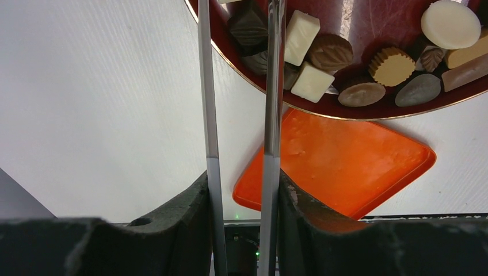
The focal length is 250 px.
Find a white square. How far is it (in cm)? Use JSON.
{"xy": [314, 81], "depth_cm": 20.3}
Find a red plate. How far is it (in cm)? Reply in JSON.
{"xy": [378, 23], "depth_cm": 18.6}
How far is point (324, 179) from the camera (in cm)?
30.8
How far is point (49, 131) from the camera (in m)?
0.270
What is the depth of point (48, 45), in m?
0.205
